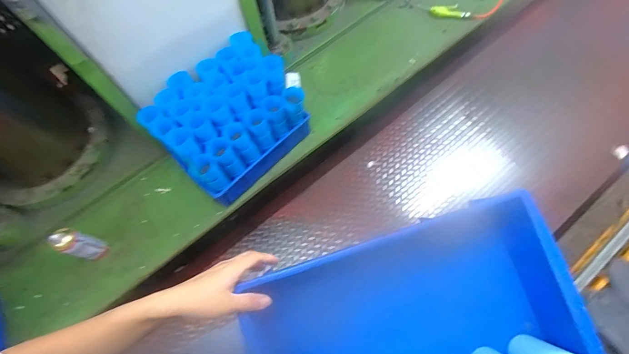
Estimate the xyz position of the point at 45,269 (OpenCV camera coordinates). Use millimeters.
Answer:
(-829, 283, 1003)

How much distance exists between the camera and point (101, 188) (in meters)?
1.08

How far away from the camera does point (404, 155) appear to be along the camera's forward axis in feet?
5.08

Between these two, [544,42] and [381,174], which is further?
[544,42]

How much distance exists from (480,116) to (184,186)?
4.530 ft

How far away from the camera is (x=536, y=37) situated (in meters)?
1.72

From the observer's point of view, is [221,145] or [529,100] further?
[529,100]

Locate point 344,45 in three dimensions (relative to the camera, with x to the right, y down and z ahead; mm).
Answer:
(120, -529, 1309)

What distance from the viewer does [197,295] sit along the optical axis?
0.39 metres

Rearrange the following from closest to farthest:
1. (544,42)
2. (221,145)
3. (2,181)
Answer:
(221,145) → (2,181) → (544,42)

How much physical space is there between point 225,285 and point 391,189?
117.8 centimetres

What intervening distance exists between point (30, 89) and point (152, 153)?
1.323 ft

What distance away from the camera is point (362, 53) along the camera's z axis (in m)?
1.31

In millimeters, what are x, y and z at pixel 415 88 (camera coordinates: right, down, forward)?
(511, -444, 1646)

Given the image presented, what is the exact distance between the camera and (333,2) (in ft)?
4.15

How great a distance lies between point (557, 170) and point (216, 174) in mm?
1397

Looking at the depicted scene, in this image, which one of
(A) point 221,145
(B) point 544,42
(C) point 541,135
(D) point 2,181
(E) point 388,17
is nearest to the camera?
(A) point 221,145

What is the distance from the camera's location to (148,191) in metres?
1.09

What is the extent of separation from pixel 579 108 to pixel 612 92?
154 millimetres

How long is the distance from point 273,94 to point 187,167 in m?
0.32

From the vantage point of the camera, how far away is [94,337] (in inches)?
13.98

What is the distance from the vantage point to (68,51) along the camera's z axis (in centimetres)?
71.3

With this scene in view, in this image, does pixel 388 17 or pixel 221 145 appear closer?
pixel 221 145
